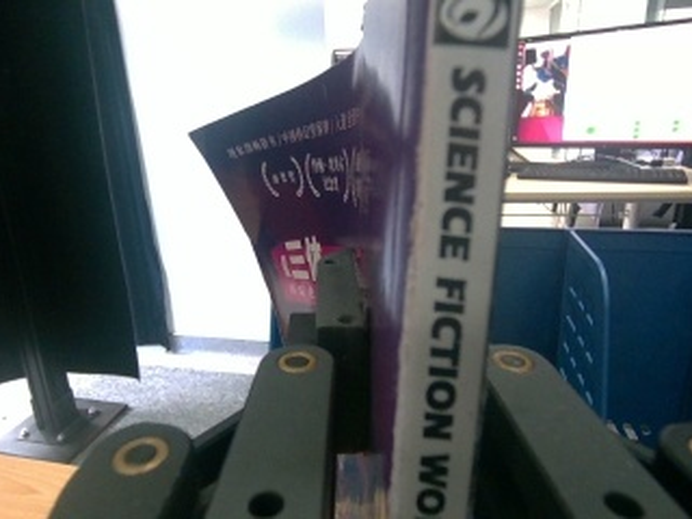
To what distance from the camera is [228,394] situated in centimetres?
166.9

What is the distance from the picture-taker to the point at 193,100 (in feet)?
5.506

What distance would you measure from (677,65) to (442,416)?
5.792 feet

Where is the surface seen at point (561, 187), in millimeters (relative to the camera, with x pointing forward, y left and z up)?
(1364, -620, 209)

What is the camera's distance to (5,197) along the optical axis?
4.229ft

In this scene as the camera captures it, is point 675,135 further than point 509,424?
Yes

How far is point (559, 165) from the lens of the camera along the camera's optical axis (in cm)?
156.3

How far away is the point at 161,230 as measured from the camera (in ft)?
6.058

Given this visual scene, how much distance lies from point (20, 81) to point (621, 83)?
1758 millimetres

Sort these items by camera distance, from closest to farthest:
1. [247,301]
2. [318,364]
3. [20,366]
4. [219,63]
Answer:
[318,364] < [20,366] < [219,63] < [247,301]

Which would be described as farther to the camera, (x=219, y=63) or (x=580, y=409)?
(x=219, y=63)

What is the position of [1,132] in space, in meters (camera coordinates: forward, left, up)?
(1.255, 0.942, 0.346)

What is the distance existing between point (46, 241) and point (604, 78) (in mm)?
1783

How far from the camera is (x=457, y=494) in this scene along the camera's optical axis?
55mm

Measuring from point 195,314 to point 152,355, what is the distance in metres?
0.257

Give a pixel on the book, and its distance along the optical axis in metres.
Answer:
[453,217], 0.046 metres

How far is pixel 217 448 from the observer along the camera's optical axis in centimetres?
6.6

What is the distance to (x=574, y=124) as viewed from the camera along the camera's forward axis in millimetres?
1580
